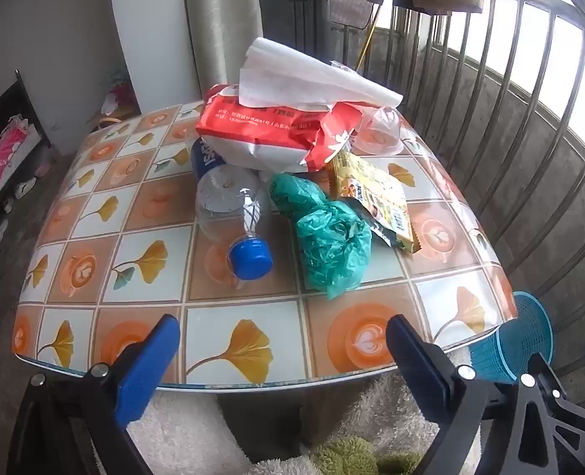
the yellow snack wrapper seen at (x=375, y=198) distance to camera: 0.226 metres
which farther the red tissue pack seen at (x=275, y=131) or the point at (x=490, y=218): the point at (x=490, y=218)
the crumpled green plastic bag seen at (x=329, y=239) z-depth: 0.185 metres
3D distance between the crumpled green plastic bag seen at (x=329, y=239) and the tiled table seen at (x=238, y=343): 0.104 metres
